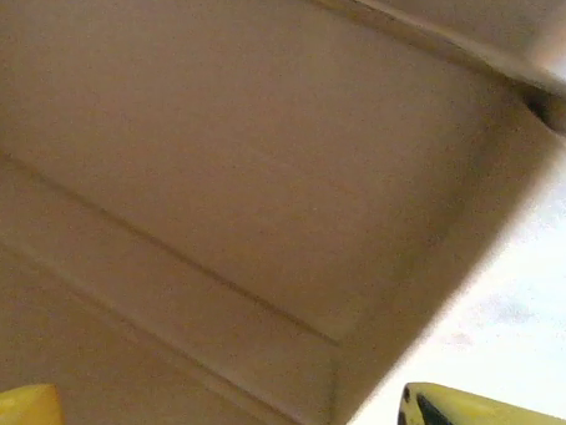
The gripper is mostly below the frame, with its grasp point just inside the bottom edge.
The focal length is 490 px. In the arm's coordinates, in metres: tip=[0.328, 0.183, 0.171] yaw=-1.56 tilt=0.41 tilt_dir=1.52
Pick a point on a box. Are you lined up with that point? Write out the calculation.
Box: at (244, 170)
Going straight down, the gripper lands at: (362, 166)
Gap right in the image ≈ -0.057 m
Gap up in the image ≈ -0.008 m
Image right, in the arm's axes = (cos(yaw), sin(yaw)) = (cos(-1.56), sin(-1.56)) = (0.011, -1.000)
Image up, in the arm's axes = (-sin(yaw), cos(yaw)) = (1.000, 0.011)
Move = gap right × image right + gap up × image up = -0.057 × (0.011, -1.000) + (-0.008) × (1.000, 0.011) = (-0.009, 0.057) m
New position = tip + move = (0.328, 0.183) + (-0.009, 0.057) = (0.319, 0.240) m
Distance to move = √((-0.009)² + 0.057²) = 0.058 m
Lined up (within 0.02 m)? 0.058 ≥ 0.02, so no
